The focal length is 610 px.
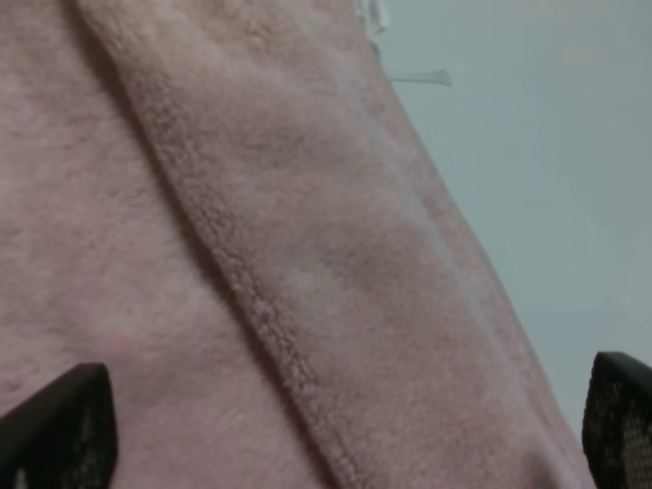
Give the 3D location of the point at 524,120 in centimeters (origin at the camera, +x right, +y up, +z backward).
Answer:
(7.9, 5.0, -24.5)

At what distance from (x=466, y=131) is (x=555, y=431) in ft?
0.356

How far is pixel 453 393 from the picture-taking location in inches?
5.86

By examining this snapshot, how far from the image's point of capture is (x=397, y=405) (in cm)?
14.5

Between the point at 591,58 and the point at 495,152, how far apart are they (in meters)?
0.090

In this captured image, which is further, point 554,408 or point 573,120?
point 573,120

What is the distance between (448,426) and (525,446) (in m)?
0.020

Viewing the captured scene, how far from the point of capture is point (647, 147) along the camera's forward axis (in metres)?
0.278

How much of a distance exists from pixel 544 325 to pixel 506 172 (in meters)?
0.058

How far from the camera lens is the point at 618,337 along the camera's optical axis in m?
0.226

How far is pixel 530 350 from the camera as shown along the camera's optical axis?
19.5 centimetres

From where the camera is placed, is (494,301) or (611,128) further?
(611,128)

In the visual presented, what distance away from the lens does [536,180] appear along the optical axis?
235 millimetres

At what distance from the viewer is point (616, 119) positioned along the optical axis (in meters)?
0.273

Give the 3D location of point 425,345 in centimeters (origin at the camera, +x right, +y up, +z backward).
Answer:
(2.5, -2.4, -15.1)

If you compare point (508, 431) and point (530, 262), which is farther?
point (530, 262)

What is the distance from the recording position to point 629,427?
4.12 inches
